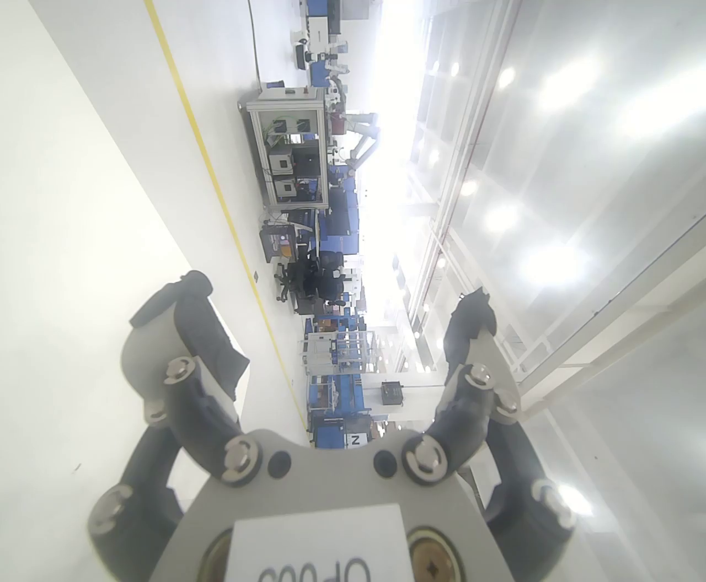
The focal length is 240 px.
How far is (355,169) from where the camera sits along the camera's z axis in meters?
3.626

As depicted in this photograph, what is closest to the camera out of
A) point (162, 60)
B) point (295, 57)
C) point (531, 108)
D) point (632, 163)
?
point (162, 60)

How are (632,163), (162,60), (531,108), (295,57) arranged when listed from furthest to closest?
(295,57) → (531,108) → (632,163) → (162,60)

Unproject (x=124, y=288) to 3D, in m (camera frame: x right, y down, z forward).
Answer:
(-0.340, -0.001, 0.389)

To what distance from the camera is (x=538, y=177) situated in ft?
11.579

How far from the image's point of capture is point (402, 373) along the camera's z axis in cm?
700.2

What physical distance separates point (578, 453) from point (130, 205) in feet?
19.626

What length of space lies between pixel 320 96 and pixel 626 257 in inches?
148.74

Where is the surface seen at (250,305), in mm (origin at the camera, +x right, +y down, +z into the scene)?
(-1022, 182, 2803)

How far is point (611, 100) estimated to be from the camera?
260.9 centimetres

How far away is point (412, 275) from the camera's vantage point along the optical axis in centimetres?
692.3

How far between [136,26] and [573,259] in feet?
15.077

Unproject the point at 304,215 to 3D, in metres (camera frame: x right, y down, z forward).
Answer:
(-0.504, -1.069, 3.548)

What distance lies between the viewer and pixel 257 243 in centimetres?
309.6

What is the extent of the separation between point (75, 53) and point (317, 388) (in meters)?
6.575

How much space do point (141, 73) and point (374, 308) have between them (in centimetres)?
607.6

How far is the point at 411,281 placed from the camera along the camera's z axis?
6981 mm

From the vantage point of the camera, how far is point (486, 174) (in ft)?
14.908

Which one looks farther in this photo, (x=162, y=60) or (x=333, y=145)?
(x=333, y=145)

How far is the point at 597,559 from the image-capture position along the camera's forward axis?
3.442m

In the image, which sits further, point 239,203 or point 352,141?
point 352,141

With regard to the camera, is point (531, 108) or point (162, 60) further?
point (531, 108)

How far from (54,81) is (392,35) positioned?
6.813 m
